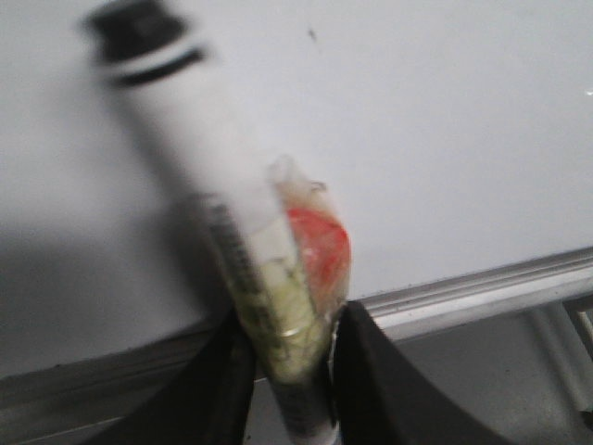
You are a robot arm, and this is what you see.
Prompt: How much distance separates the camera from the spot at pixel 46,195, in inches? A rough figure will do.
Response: Depth: 3 in.

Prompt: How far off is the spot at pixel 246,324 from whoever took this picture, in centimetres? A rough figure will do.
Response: I'd say 9 cm.

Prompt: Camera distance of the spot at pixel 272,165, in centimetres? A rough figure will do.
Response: It's about 10 cm away.

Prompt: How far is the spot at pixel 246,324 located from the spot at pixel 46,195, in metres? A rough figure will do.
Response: About 0.05 m, straight-line.

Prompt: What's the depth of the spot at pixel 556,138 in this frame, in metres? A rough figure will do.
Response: Roughly 0.13 m from the viewpoint.

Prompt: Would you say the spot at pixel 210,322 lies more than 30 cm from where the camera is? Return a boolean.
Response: false

